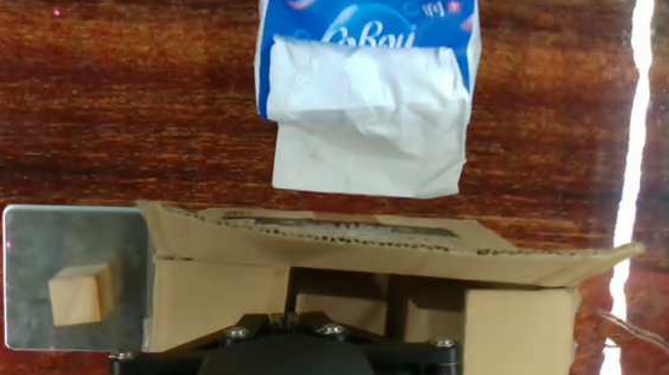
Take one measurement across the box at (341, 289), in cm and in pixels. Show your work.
True size ≈ 20.7 cm
Opposite edges: (155, 265), (572, 319)
Size in pixels = √((572 - 155)² + (319 - 265)²) = 420 px
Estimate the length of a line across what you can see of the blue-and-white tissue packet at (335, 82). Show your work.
True size ≈ 14.1 cm
Opposite edges: (255, 77), (471, 91)
Size in pixels = √((471 - 255)² + (91 - 77)²) = 216 px
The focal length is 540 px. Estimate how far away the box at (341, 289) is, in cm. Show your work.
Depth = focal length × true size / size in pixels = 540 × 20.7 / 420 = 26.6 cm
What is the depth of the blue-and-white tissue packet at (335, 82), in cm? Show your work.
Depth = focal length × true size / size in pixels = 540 × 14.1 / 216 = 35.2 cm
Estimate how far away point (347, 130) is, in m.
0.37
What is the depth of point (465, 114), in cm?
35.8
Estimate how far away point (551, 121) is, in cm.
41.3
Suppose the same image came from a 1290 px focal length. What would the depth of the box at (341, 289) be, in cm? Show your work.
Depth = focal length × true size / size in pixels = 1290 × 20.7 / 420 = 63.6 cm
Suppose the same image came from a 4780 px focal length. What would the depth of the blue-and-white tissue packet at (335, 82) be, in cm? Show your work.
Depth = focal length × true size / size in pixels = 4780 × 14.1 / 216 = 312.0 cm
